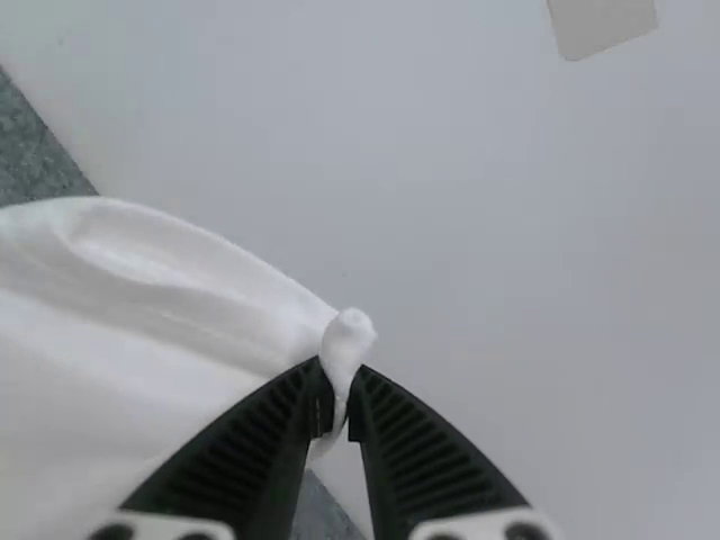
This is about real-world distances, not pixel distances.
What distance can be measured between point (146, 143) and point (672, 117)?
1.165 ft

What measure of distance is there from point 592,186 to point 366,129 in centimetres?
15.8

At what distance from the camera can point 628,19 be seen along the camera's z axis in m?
0.303

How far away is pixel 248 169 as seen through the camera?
1.206ft

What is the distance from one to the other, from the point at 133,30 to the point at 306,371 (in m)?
0.310

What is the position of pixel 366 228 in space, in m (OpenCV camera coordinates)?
(-0.003, -0.031, 0.376)

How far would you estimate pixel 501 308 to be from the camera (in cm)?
39.1

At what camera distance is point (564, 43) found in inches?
12.21

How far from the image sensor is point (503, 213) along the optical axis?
14.16 inches

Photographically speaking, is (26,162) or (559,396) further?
(559,396)

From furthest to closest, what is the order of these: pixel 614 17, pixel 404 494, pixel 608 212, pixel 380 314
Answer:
pixel 380 314, pixel 608 212, pixel 614 17, pixel 404 494

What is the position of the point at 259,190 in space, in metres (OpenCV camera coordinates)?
(-0.082, -0.059, 0.374)

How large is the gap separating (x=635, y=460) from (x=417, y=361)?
208mm

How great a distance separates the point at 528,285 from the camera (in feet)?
1.251

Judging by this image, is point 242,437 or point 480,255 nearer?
point 242,437

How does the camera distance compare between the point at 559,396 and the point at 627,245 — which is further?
the point at 559,396

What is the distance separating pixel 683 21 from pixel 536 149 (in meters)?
0.108

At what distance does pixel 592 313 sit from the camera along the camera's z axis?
384mm

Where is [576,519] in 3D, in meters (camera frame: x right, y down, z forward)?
(0.194, 0.234, 0.479)

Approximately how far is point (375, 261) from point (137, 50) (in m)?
0.215

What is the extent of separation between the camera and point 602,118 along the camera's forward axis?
1.067 ft

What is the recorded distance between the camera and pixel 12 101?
324mm

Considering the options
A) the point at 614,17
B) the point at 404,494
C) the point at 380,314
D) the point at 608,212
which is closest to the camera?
the point at 404,494
